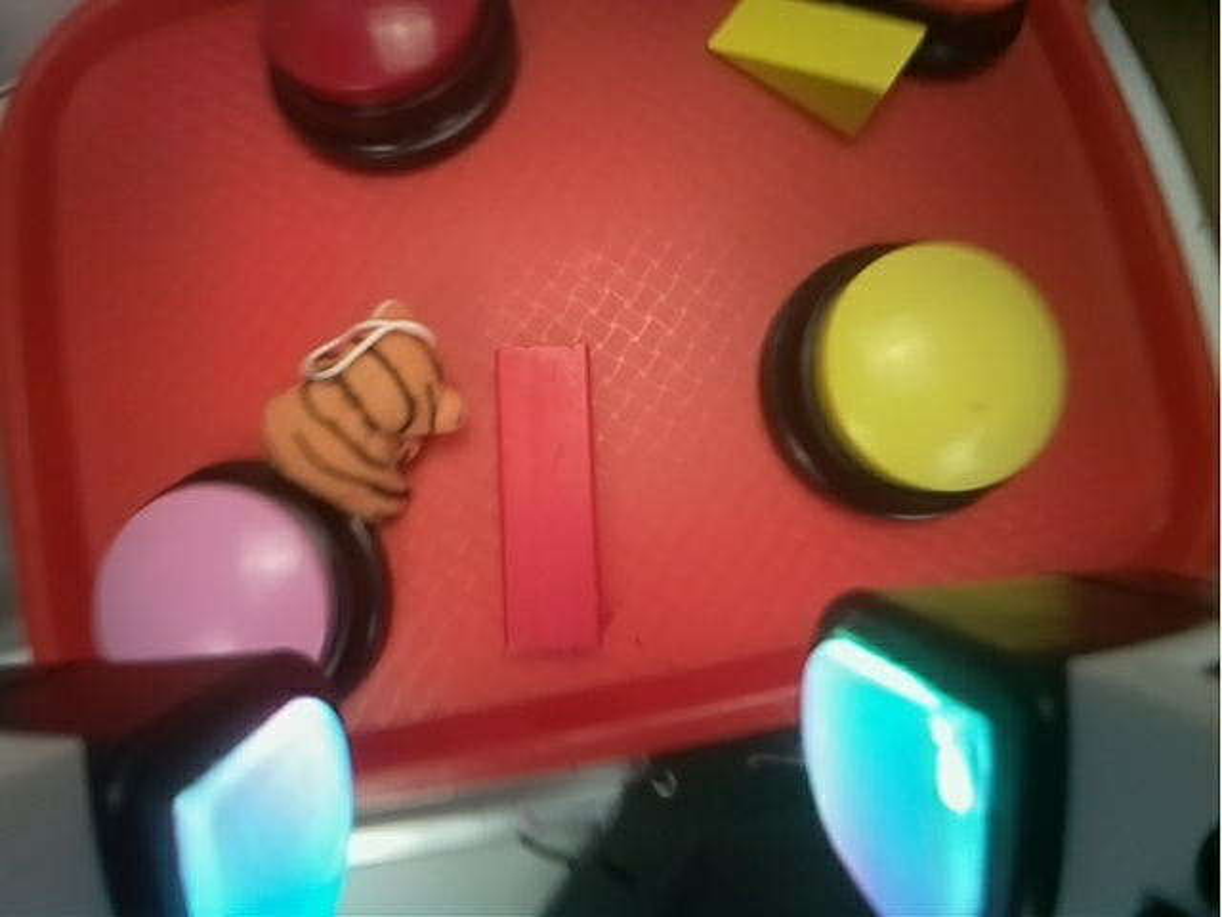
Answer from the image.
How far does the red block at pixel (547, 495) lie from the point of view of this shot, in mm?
approximately 197 millimeters
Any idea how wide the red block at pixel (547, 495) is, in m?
approximately 0.029 meters
